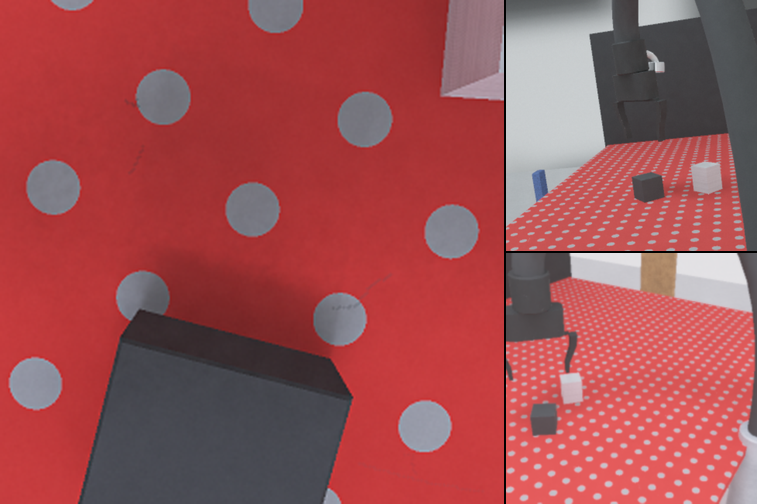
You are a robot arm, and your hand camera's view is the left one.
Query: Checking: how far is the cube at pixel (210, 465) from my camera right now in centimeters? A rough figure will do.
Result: 23 cm
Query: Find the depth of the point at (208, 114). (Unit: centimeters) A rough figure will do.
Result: 27 cm
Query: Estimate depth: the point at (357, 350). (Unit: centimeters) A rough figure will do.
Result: 28 cm
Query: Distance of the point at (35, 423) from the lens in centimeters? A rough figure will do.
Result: 28 cm
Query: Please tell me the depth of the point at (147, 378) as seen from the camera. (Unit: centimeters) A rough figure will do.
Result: 23 cm
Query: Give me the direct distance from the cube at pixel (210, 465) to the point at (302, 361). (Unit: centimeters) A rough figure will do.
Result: 4 cm
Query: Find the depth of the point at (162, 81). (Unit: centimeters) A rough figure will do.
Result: 27 cm
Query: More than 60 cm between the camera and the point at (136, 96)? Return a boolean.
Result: False
